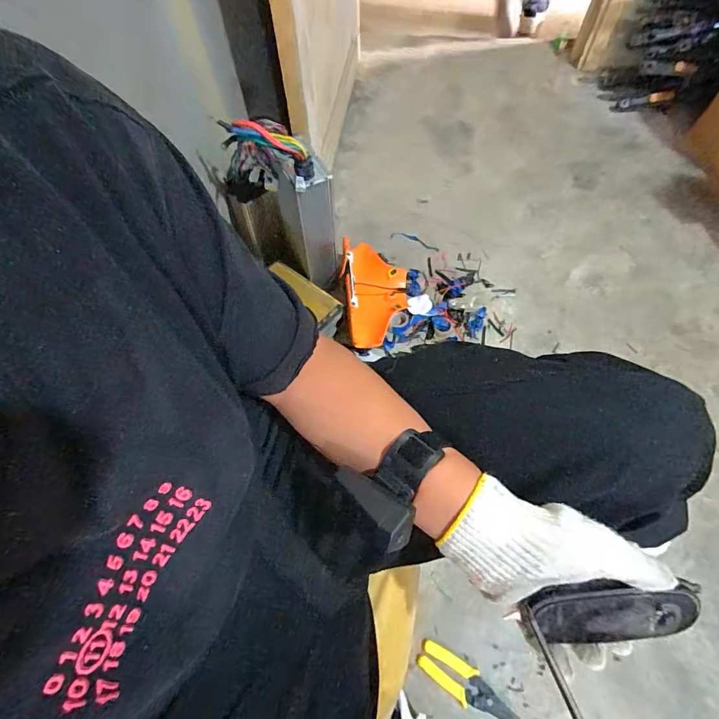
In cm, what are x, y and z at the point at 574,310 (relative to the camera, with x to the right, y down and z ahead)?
(50.3, -11.4, 93.8)

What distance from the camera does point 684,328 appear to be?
0.91 m

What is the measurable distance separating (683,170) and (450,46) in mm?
901

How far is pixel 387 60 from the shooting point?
1489 millimetres

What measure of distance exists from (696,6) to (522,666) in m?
1.71

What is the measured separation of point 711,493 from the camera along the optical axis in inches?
30.37

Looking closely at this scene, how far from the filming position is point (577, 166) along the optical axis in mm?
1288

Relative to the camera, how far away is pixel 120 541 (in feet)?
0.76

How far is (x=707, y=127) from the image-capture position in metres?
1.19

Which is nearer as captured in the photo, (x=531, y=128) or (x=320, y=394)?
(x=320, y=394)

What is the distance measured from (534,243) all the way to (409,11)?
1437 mm

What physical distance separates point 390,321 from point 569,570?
0.71 m

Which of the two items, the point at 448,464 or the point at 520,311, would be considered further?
the point at 520,311

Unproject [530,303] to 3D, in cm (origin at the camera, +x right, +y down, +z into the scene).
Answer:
(41.3, -13.5, 96.9)

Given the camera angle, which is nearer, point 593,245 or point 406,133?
point 593,245

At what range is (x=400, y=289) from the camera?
96.8 centimetres

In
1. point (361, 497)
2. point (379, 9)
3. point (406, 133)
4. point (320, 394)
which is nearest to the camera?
point (361, 497)

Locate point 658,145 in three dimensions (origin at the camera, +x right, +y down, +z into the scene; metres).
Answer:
(0.902, -0.646, 1.213)

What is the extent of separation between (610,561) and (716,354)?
88.6 cm

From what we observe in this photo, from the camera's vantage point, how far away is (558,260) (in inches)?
43.98

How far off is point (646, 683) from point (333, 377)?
0.74m

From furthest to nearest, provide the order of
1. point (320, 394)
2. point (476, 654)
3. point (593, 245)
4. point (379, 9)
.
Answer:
point (379, 9), point (593, 245), point (476, 654), point (320, 394)

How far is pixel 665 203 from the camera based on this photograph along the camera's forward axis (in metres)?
1.16
